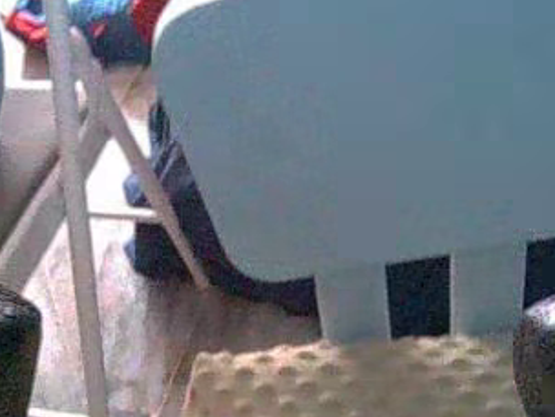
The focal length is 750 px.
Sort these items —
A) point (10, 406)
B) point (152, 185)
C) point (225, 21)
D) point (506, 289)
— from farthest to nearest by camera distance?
point (152, 185), point (506, 289), point (225, 21), point (10, 406)

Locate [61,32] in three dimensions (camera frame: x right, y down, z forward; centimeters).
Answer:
(-18.0, -14.5, 62.5)

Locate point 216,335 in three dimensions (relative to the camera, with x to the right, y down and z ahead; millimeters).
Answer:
(-85, 177, 1020)

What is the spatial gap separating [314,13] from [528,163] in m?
0.16

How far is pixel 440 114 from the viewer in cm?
42.4

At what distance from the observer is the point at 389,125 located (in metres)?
0.42

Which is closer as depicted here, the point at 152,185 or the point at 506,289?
the point at 506,289

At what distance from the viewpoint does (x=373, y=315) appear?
1.635 ft

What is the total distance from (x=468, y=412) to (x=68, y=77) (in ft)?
1.38

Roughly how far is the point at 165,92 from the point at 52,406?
70.1 centimetres

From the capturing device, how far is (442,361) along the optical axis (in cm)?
47.8

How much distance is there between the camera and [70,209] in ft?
2.21

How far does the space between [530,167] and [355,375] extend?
164 mm

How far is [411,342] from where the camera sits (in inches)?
19.48

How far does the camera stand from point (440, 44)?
404mm

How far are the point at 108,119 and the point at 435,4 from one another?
438 mm

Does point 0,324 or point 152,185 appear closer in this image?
point 0,324

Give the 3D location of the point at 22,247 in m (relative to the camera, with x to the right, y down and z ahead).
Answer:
(-0.220, 0.034, 0.632)

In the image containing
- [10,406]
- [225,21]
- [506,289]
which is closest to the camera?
[10,406]

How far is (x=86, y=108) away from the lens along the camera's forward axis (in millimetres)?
734

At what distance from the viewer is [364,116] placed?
0.42 m

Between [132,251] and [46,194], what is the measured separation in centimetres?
42.8

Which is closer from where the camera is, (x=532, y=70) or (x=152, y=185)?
(x=532, y=70)
